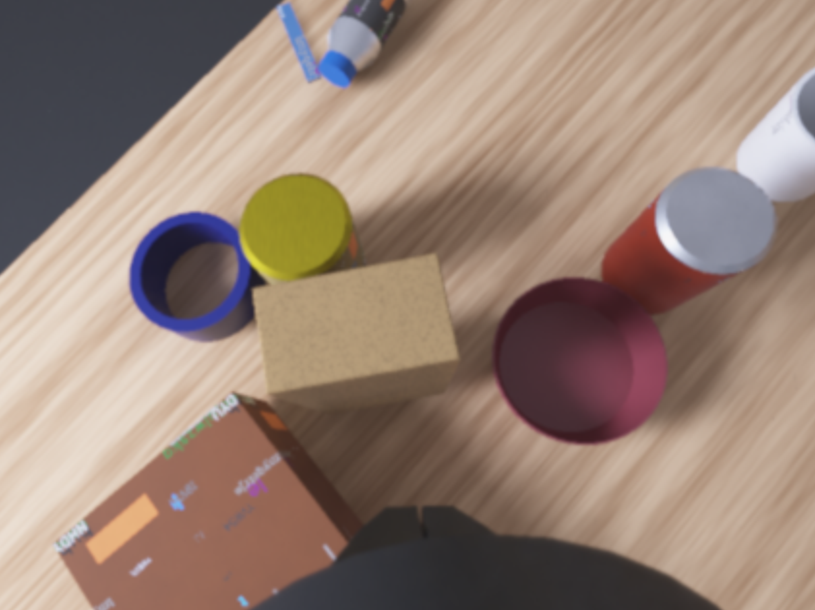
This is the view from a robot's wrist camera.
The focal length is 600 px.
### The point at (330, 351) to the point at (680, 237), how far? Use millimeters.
216 millimeters

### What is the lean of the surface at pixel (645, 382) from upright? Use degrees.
15 deg

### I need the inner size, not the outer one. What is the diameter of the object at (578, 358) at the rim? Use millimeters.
113 millimeters

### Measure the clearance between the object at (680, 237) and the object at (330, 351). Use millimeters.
134 millimeters

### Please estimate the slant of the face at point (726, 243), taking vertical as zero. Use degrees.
90 deg

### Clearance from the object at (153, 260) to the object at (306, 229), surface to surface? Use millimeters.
9 millimeters

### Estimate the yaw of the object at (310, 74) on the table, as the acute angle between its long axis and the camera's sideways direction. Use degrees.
68 deg

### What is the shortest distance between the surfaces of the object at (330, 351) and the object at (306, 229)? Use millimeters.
26 millimeters

